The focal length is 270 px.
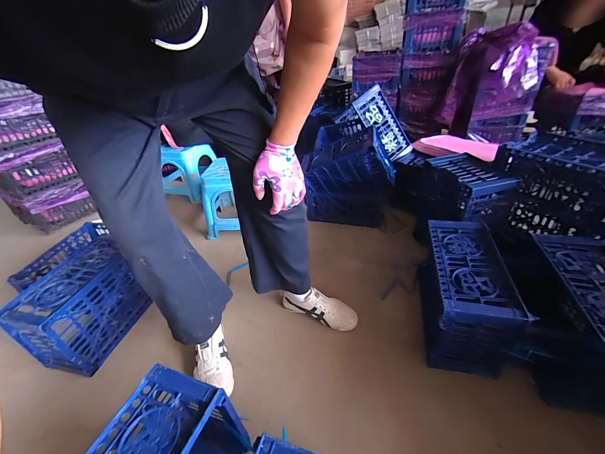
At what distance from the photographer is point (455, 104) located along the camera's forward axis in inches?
53.62

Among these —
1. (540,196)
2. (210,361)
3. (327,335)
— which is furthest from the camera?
(540,196)

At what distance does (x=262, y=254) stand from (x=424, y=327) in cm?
51.6

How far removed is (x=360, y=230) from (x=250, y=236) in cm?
62.3

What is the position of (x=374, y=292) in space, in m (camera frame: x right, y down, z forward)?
(0.245, 0.225, 0.928)

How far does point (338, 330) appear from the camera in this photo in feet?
2.659

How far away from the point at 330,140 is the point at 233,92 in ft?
3.107

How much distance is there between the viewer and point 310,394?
66.5cm

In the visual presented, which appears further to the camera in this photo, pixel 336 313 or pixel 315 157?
pixel 315 157

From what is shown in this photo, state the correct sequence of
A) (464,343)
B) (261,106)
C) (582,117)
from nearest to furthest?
(261,106), (464,343), (582,117)

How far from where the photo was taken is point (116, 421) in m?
0.455

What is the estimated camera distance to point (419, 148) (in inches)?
50.85

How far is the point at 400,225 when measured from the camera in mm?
1187

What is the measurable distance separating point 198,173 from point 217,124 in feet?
3.532

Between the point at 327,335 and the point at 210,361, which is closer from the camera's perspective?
the point at 210,361

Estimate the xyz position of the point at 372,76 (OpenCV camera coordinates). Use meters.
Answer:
(0.377, -0.810, 1.454)

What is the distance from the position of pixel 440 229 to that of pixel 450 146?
976 millimetres

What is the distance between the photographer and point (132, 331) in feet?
2.880

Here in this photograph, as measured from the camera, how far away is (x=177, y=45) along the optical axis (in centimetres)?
18.2

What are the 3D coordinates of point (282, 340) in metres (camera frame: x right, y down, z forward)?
(-0.059, 0.338, 0.806)

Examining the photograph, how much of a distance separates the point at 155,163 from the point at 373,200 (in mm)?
886

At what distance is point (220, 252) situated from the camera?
3.978 feet

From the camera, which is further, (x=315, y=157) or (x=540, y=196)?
(x=315, y=157)
